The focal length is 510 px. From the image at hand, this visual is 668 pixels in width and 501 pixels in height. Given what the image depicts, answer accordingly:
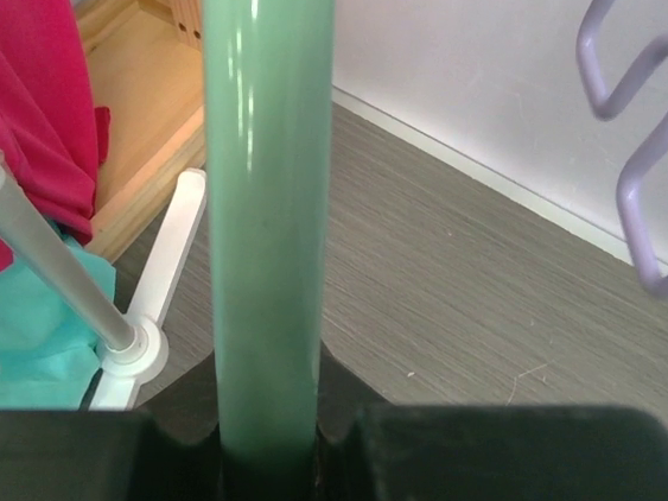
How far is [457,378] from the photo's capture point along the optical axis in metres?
0.446

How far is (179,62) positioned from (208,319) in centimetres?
32.0

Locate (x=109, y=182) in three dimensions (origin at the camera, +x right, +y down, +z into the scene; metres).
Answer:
(-0.232, -0.071, 0.511)

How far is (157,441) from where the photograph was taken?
38 millimetres

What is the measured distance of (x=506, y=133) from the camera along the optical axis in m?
0.516

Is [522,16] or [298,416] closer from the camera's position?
[298,416]

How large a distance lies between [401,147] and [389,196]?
64 mm

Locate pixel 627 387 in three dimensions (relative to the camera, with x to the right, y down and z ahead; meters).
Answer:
(0.243, 0.115, 0.450)

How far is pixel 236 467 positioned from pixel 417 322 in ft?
1.360

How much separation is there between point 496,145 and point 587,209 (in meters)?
0.106

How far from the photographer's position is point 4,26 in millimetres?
344

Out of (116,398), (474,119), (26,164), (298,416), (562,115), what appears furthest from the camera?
(474,119)

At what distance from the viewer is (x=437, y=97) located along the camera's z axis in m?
0.533

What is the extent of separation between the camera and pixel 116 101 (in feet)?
1.834

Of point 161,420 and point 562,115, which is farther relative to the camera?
point 562,115

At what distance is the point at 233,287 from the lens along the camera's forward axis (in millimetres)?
62

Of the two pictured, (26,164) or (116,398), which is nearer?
(26,164)

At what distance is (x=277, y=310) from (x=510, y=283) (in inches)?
18.09

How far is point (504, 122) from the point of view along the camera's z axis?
508 mm

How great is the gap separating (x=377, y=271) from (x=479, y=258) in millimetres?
98

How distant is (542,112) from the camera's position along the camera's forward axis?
0.477 m

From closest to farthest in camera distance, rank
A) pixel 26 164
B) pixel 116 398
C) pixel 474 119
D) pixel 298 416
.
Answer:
pixel 298 416, pixel 26 164, pixel 116 398, pixel 474 119

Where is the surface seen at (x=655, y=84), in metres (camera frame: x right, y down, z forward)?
(0.237, -0.122, 0.407)
